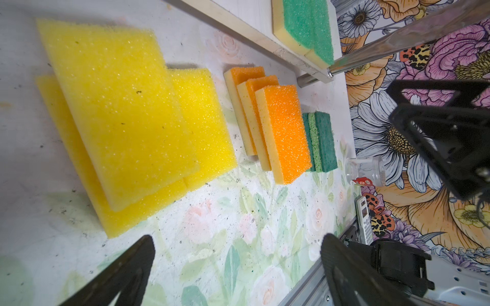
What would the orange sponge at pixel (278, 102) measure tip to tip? Roughly 4.5 in at its longest.
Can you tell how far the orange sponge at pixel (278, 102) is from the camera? Around 8.4 in.
